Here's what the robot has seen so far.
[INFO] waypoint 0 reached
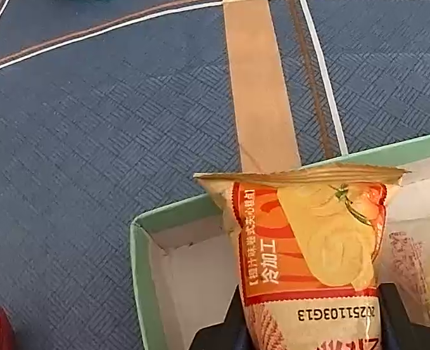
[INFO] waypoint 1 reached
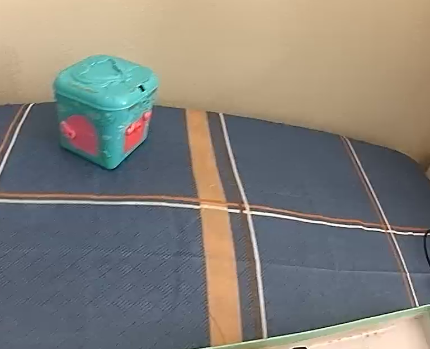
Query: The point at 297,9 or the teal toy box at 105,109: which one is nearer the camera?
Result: The teal toy box at 105,109
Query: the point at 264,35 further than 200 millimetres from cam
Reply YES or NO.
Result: YES
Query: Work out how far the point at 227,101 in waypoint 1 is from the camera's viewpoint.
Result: 464 millimetres
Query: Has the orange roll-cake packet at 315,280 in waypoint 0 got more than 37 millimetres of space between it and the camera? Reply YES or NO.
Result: YES
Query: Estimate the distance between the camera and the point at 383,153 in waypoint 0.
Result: 130 millimetres
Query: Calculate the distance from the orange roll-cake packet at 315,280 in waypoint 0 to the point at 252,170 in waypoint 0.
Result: 81 millimetres
